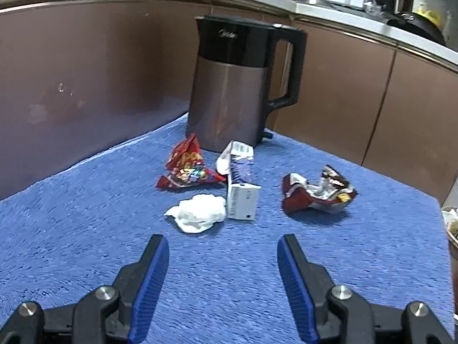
<question>With image rows numbered from the top starting at zero, is the row number of the white tissue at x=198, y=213 larger than that of the kettle?</question>
<answer>Yes.</answer>
<question>If this image were a map with north pointing down, which of the kettle or the white tissue would lie further north?</question>
<answer>The white tissue.</answer>
